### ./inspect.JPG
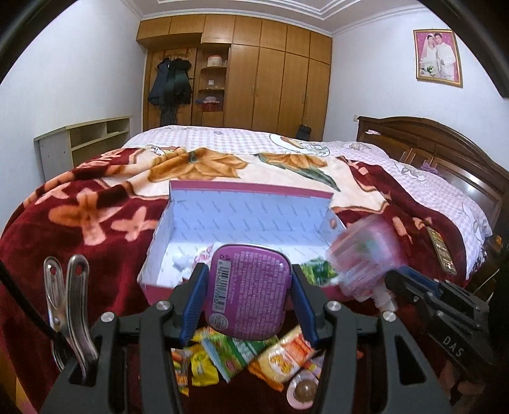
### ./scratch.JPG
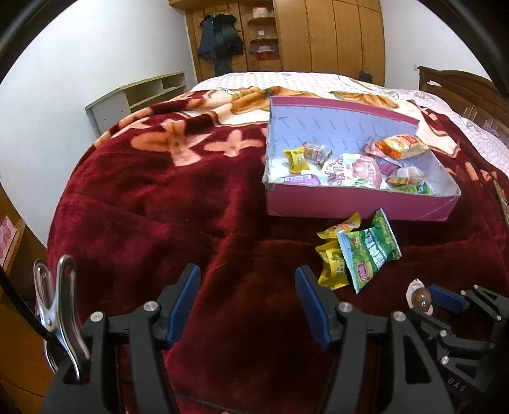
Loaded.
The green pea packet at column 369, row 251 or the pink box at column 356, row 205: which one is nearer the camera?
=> the green pea packet
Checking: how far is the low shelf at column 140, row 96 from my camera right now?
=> roughly 47.2 in
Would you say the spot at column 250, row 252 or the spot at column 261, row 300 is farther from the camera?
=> the spot at column 250, row 252
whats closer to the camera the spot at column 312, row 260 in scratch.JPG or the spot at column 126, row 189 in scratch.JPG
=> the spot at column 312, row 260 in scratch.JPG
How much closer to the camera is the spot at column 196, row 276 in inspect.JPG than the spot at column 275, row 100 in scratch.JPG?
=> 6.2 in
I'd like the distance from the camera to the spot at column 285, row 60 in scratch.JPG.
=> roughly 78.2 in
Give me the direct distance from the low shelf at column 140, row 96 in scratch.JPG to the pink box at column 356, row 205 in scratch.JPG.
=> roughly 68.0 in
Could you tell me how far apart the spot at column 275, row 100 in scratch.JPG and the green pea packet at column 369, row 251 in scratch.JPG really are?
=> roughly 9.6 in
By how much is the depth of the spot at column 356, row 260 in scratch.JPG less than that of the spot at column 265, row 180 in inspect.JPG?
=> 16.4 in
